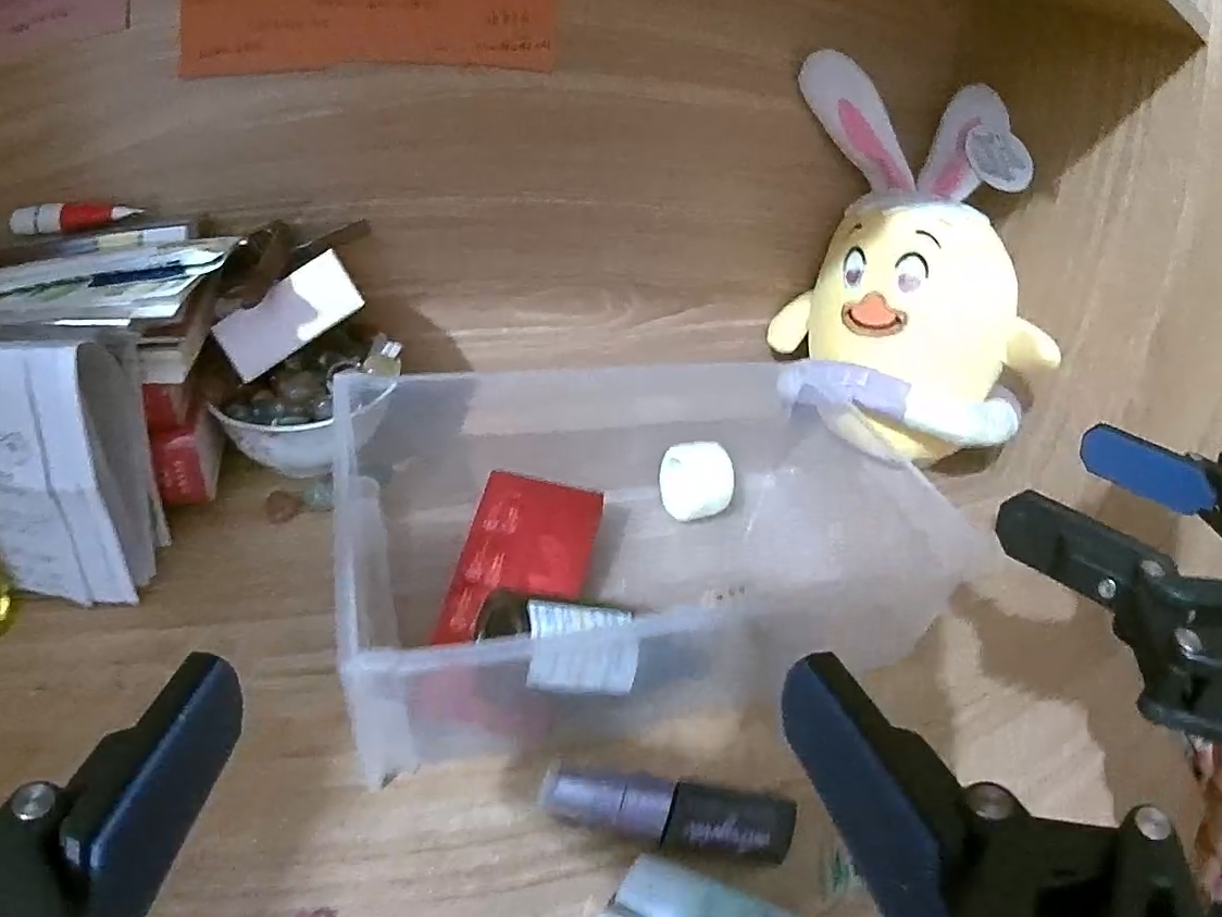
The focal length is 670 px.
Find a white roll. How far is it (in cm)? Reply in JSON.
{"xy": [696, 482], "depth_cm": 33.0}
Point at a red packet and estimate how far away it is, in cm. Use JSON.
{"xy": [520, 547], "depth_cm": 29.5}
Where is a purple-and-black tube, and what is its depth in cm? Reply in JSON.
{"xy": [666, 814], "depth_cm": 19.9}
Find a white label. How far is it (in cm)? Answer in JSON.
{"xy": [569, 640], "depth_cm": 19.3}
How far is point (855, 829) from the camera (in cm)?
7.5
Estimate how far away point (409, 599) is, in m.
0.30
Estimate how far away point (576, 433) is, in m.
0.34
